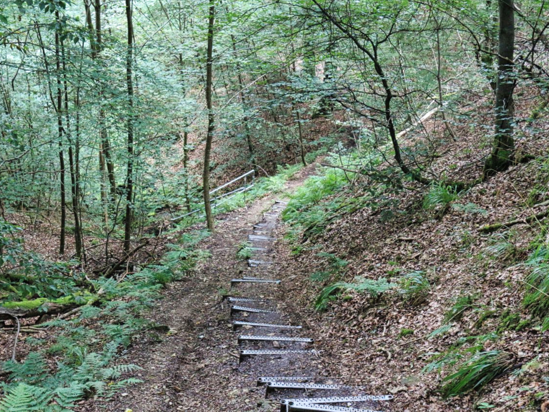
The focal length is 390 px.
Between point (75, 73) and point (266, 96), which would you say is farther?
point (266, 96)

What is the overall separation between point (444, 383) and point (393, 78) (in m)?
6.69

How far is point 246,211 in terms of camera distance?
17.1 meters

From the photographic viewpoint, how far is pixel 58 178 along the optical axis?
15.7 meters

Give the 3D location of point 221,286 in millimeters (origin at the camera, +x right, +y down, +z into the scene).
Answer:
(-1200, 1819, 8881)

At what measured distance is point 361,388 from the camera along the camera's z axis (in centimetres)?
443

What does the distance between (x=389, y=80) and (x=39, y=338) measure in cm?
1013

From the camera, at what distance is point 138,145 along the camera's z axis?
10821 mm

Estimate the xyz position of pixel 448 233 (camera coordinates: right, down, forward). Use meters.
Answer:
(3.01, 0.47, 6.82)

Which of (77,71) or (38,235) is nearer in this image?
(77,71)

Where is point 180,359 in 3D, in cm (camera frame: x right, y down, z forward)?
(-132, 217, 552)

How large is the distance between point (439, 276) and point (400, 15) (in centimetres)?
568

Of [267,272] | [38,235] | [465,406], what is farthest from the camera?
[38,235]

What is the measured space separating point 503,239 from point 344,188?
7857mm

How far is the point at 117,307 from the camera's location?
765 centimetres

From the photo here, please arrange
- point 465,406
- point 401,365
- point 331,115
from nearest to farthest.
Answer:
point 465,406 < point 401,365 < point 331,115

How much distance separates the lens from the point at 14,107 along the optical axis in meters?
13.9

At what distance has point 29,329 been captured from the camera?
7.39 meters

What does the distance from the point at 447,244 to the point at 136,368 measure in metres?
5.08

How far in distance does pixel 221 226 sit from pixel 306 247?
5.25 m

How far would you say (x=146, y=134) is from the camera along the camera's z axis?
11150 mm

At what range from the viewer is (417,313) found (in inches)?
214

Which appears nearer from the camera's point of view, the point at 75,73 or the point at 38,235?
the point at 75,73
